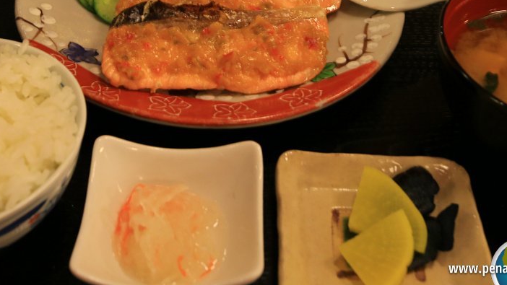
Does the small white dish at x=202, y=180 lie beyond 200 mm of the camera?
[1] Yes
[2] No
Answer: 1
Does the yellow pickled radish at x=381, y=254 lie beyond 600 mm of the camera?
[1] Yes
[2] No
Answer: 2
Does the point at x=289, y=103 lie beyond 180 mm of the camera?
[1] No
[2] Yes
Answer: 2
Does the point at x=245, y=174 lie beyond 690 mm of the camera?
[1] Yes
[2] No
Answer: 2
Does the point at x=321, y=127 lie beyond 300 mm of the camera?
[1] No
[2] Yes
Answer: 2
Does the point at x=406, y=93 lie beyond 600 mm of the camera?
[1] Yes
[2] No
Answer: 2
